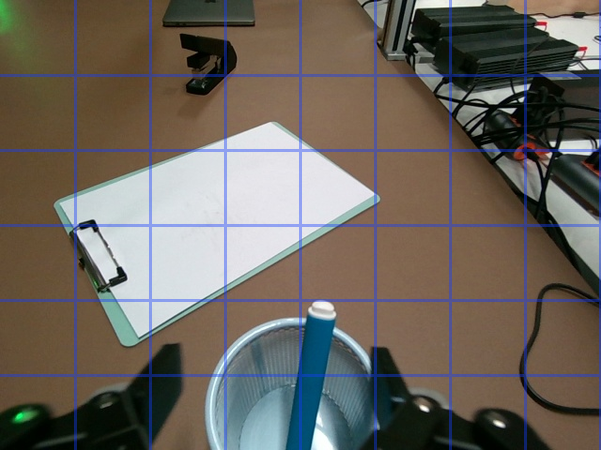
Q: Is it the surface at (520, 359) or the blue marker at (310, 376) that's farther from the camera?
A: The surface at (520, 359) is further away.
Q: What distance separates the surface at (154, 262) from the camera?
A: Depth: 35.5 centimeters.
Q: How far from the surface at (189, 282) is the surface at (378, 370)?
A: Looks like 24.8 centimeters.
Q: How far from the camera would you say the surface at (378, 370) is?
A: 13.2 centimeters, roughly.
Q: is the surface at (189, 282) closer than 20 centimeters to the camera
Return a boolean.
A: false
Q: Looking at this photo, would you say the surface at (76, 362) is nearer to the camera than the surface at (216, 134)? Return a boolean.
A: true
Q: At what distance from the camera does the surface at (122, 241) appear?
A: Looks like 37.1 centimeters.
